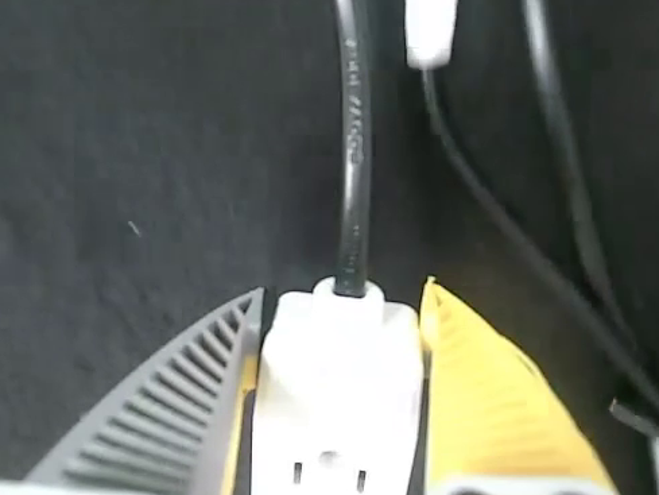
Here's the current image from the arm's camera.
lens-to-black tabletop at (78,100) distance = 13.0 centimeters
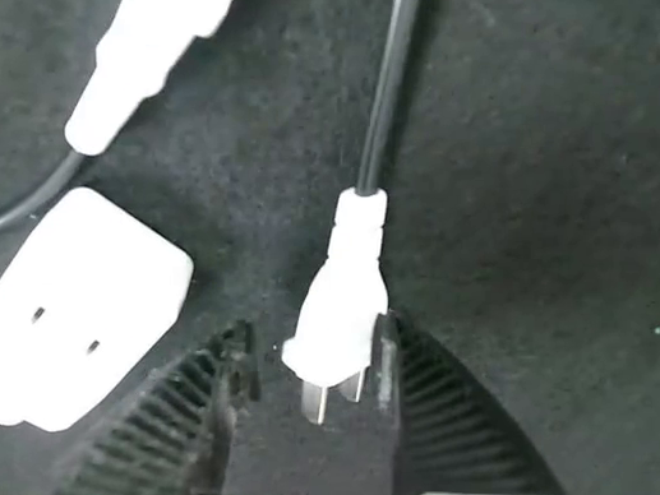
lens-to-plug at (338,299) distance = 11.9 centimeters
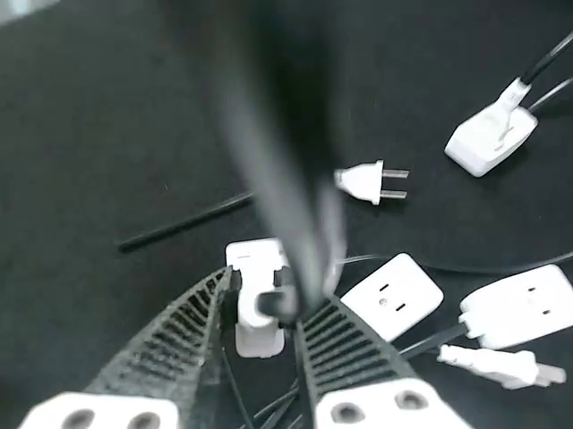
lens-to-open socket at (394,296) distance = 19.5 centimeters
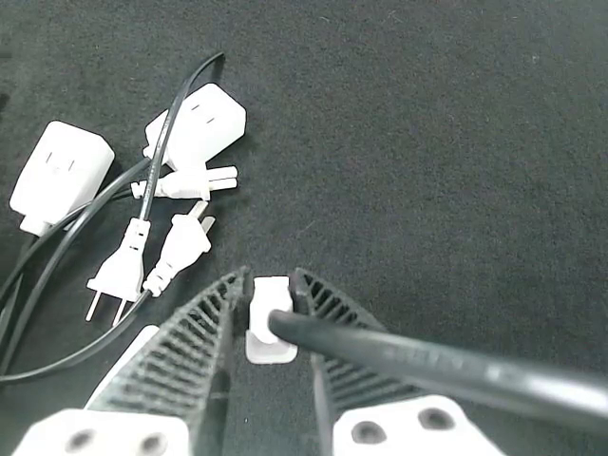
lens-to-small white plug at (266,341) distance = 12.0 centimeters
